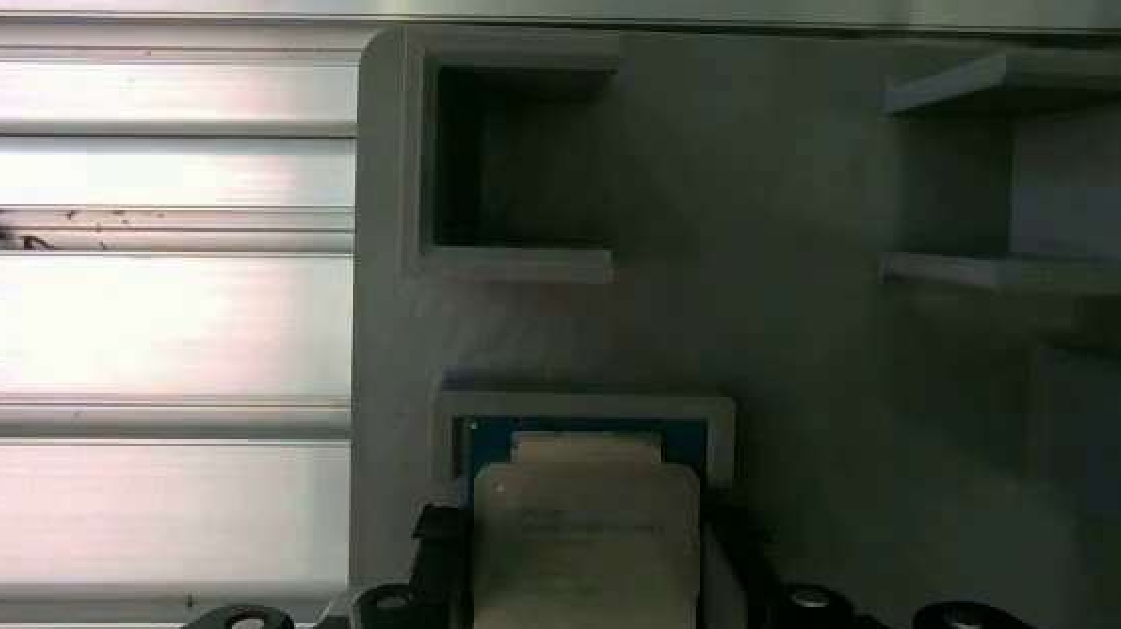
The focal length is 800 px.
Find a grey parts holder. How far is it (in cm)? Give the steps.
Pixel: (1091, 119)
Edges: (1031, 290), (1037, 50)
Span in pixels = sqrt((1037 - 1031)**2 + (290 - 50)**2) = 240 px
True span ~ 3.9 cm
Distance from the camera = focal length * true span / span in pixels = 800 * 3.9 / 240 = 13.0 cm
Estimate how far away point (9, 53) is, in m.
0.164
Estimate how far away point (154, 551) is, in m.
0.168
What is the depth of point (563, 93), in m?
0.150
